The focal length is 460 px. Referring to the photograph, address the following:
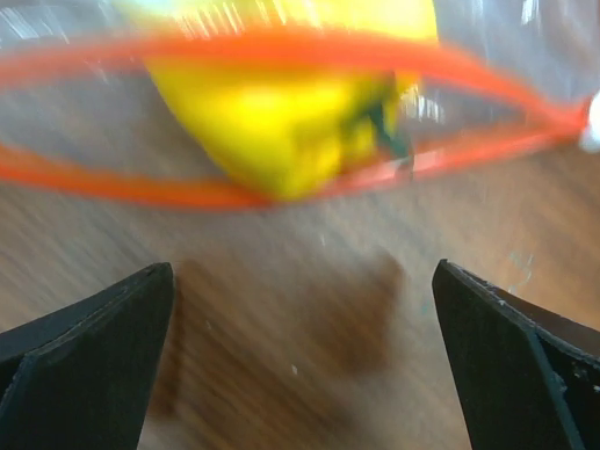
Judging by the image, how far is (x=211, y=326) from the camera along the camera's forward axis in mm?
165

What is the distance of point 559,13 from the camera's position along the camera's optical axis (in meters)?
0.184

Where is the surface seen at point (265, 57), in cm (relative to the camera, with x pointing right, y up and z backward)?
(-0.8, 3.8, -10.3)

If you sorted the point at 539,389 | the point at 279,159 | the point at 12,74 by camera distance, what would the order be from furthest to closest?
the point at 12,74
the point at 279,159
the point at 539,389

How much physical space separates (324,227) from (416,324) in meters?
0.051

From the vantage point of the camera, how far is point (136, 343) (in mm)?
120

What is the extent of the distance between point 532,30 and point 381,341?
13.9 centimetres

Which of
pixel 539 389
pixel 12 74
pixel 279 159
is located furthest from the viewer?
pixel 12 74

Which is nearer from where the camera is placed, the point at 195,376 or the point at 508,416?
the point at 508,416

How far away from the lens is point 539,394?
3.31 inches

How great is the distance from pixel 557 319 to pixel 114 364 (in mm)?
99

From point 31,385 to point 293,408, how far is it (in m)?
0.108

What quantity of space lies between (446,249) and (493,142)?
47mm

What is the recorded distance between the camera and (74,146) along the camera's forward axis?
162 millimetres

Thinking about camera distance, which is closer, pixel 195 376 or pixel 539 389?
pixel 539 389

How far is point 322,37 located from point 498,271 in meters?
0.121

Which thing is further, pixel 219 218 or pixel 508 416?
pixel 219 218

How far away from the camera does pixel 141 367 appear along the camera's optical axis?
0.405 ft

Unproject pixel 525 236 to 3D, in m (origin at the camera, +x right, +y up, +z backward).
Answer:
(0.089, -0.004, -0.179)

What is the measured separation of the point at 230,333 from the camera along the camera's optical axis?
165 mm

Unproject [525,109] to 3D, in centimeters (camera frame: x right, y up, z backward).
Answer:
(8.8, 4.5, -17.6)

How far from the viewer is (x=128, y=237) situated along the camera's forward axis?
163mm

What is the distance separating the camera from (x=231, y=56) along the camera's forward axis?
10.3 cm
